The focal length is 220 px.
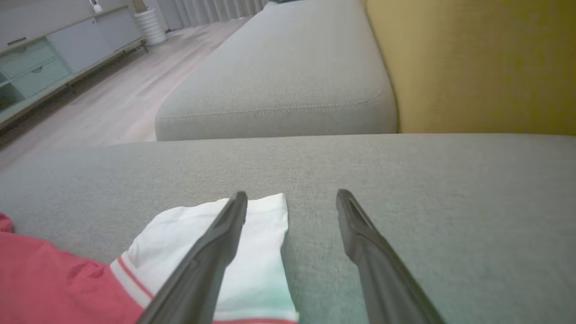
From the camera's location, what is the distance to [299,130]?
17.33 inches

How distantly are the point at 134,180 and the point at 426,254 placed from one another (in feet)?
1.06

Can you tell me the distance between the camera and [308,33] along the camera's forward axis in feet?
2.17

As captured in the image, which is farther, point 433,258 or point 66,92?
point 66,92

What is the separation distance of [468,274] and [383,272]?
12.4 cm

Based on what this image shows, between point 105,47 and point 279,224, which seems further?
point 105,47

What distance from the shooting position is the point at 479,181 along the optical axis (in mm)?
199

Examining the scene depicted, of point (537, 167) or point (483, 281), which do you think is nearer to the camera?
point (483, 281)

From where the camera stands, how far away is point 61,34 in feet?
5.54

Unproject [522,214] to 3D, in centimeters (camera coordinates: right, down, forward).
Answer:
(18.6, 2.8, 16.7)

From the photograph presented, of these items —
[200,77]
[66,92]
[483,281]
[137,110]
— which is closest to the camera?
[483,281]

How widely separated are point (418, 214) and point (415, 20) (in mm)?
352

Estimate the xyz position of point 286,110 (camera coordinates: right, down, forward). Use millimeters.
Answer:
(-3, -135, 435)

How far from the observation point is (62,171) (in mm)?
338

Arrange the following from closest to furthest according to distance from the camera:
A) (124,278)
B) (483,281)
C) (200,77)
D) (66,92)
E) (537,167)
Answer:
1. (483,281)
2. (124,278)
3. (537,167)
4. (200,77)
5. (66,92)

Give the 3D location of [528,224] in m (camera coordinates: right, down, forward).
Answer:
(0.185, 0.035, 0.161)

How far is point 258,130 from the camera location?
1.501ft

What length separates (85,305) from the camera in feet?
0.51

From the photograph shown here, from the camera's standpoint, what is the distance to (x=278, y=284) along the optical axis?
139 mm

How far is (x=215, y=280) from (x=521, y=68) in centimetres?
40.8

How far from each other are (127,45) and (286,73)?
9.224 ft

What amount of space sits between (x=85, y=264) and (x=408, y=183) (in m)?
0.29

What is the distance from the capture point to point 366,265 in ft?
0.24
